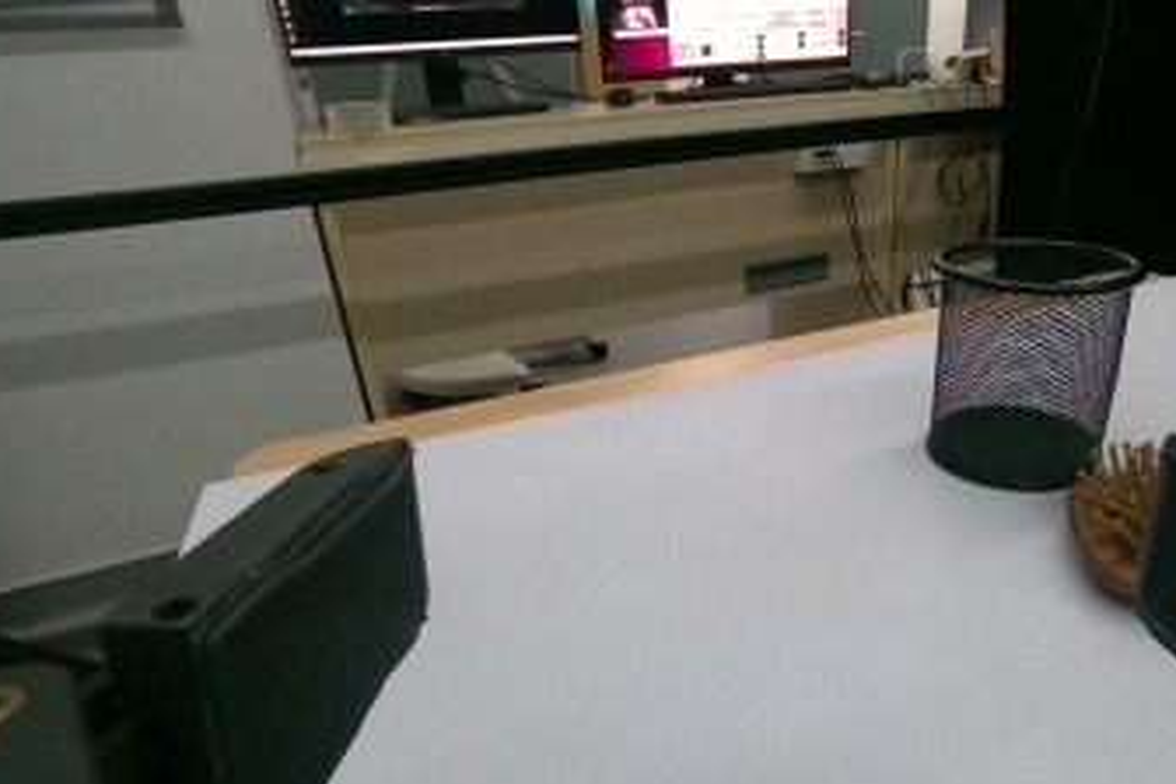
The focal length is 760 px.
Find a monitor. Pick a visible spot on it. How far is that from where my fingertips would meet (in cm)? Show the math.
Where the fingertips would meet: pixel (762, 470), depth ≈ 11.4 cm
Monitor: pixel (666, 40), depth ≈ 171.0 cm
Ahead = object depth − fingertip depth = 171.0 − 11.4 = 159.6 cm
Right of the fingertips ≈ -8.1 cm
Down from the fingertips ≈ -86.7 cm
Total distance = √(ahead² + right² + down²) = √(159.6² + (-8.1)² + (-86.7)²) = 181.8 cm
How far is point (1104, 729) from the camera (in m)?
0.226
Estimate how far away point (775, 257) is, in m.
1.650
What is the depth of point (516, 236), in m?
1.426
